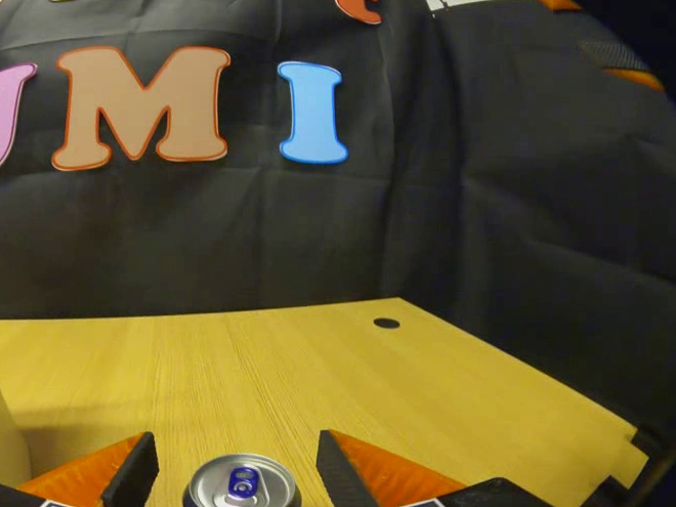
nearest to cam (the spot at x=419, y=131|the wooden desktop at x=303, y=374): The wooden desktop at x=303, y=374
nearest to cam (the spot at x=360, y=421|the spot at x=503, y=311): The spot at x=360, y=421
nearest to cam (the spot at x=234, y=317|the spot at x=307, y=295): The spot at x=234, y=317
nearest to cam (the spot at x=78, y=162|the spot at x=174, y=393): The spot at x=174, y=393
